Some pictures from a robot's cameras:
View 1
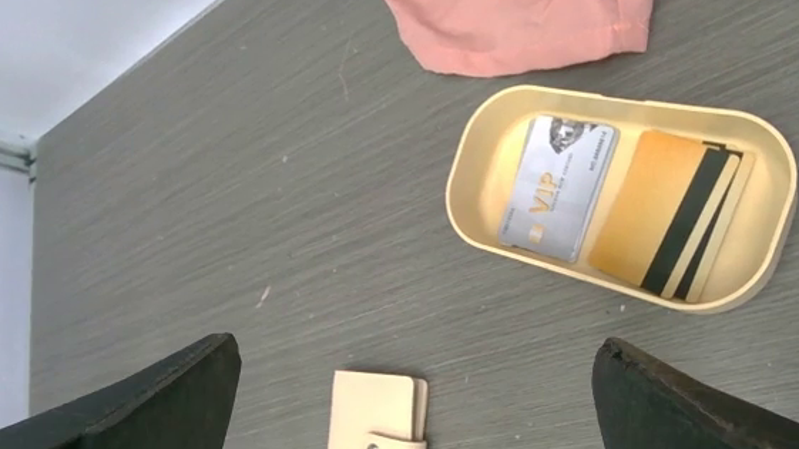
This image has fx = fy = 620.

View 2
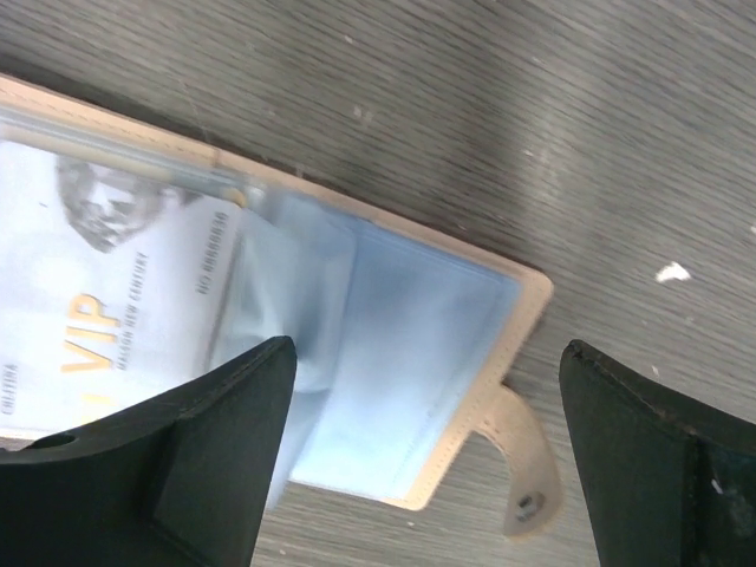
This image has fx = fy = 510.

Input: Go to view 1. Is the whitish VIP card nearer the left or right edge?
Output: Right.
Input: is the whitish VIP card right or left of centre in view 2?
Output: Left.
